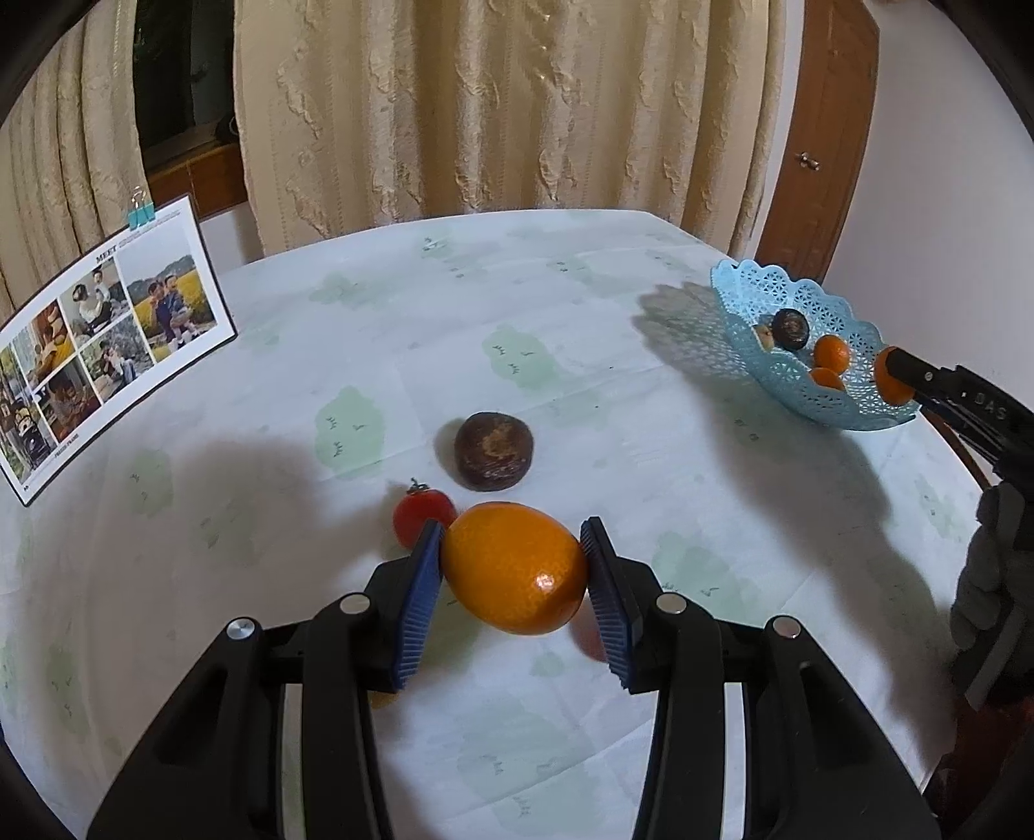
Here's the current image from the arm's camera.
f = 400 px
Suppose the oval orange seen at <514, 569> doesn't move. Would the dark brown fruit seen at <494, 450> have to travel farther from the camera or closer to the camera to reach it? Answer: Closer.
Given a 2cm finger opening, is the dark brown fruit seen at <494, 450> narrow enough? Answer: No.
